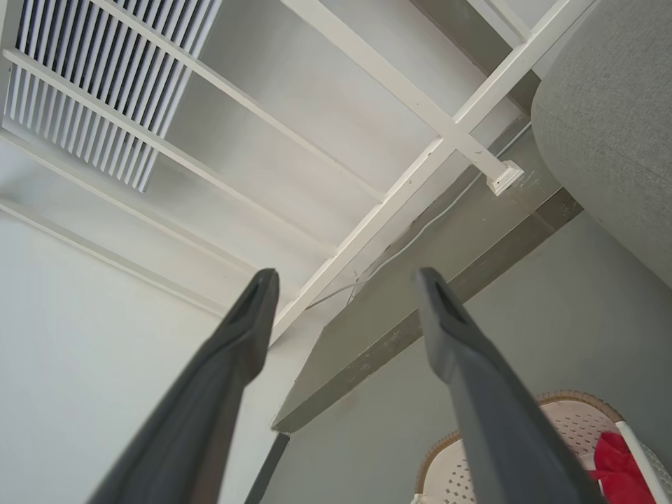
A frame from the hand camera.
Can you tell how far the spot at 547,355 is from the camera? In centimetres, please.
approximately 54.1 cm
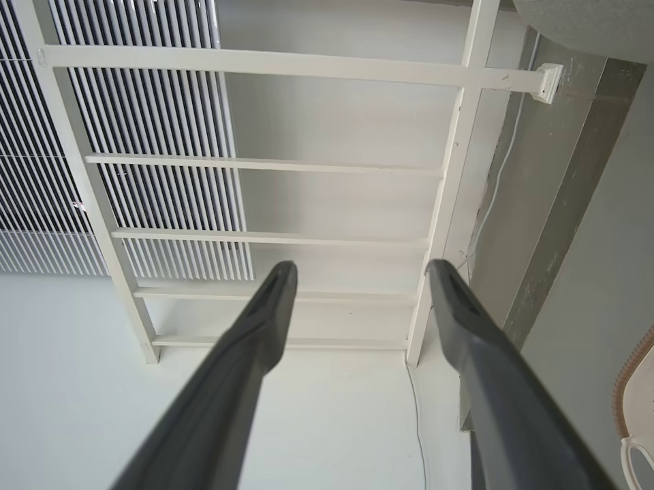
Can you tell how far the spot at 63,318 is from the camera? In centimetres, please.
approximately 118.6 cm
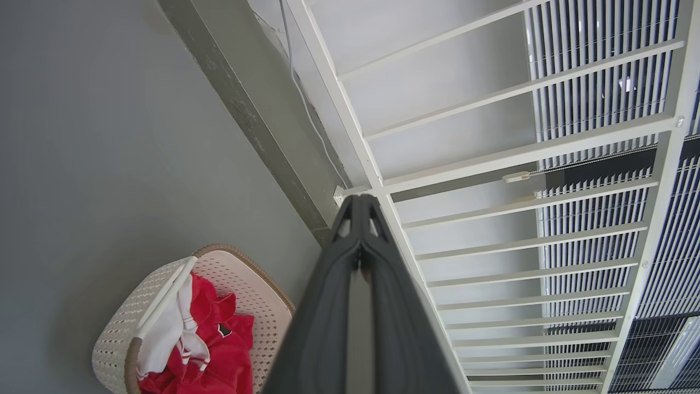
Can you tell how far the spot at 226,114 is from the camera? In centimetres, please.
approximately 66.4 cm
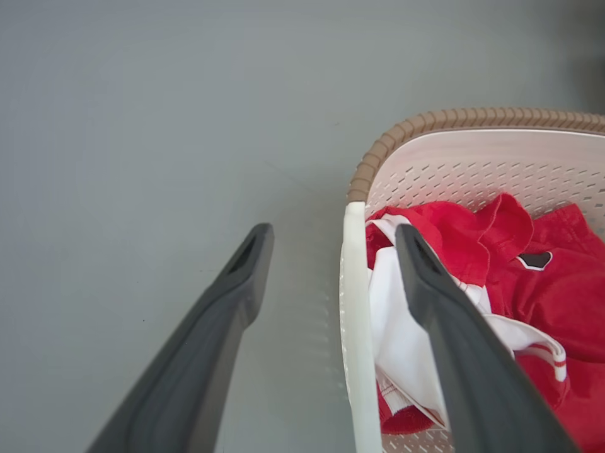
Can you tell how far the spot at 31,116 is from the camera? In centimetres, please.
approximately 33.0 cm
